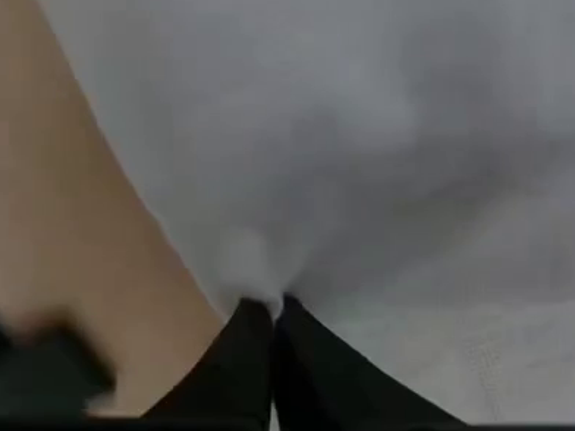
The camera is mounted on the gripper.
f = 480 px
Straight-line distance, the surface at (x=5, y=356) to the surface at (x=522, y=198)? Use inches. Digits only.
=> 4.8
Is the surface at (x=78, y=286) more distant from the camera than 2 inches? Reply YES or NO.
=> YES.
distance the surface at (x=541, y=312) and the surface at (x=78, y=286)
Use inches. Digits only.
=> 4.1
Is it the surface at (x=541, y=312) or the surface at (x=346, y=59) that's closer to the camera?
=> surface at (x=346, y=59)
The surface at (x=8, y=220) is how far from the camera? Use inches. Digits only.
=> 3.8
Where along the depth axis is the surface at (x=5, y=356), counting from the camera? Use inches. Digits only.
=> 4.2
